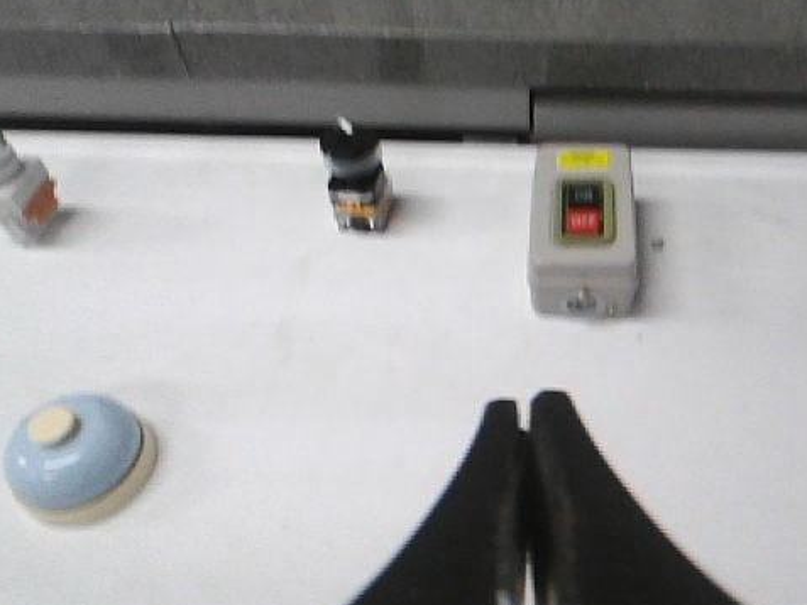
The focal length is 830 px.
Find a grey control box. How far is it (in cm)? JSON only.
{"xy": [584, 250], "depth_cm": 43.7}
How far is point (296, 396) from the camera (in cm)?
43.7
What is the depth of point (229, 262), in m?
0.503
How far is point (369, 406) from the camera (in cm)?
43.2
